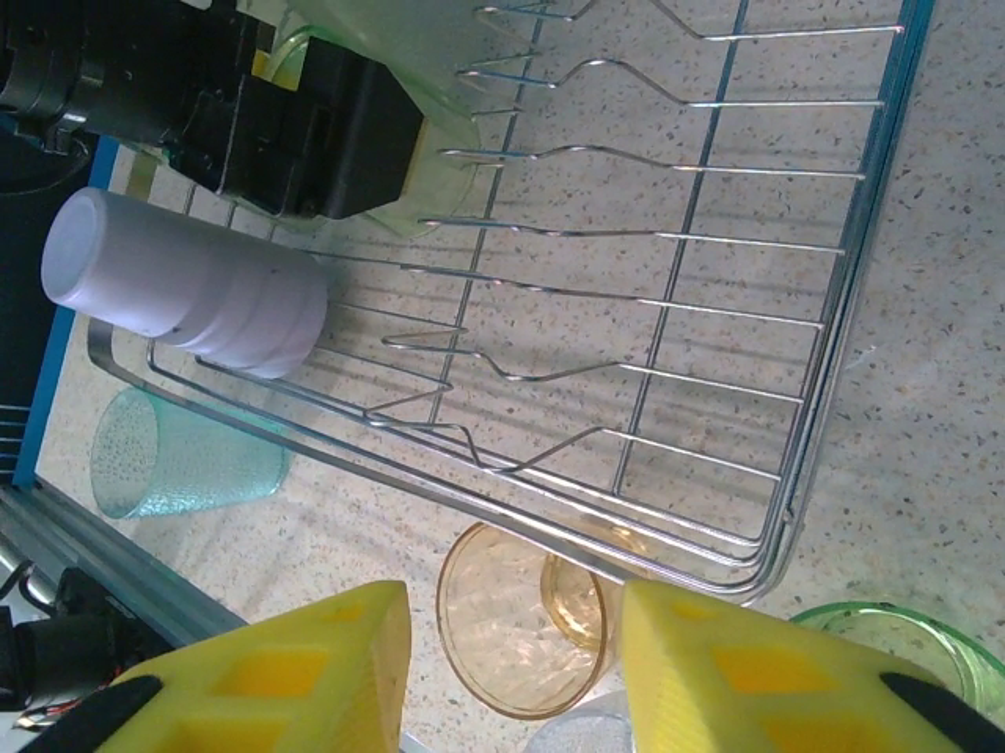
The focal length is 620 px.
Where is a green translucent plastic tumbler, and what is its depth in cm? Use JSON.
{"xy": [162, 458], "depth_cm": 33.7}
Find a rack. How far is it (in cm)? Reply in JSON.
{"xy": [570, 367], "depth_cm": 31.7}
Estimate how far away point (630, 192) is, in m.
0.31
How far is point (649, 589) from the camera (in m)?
0.08
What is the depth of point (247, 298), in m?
0.34
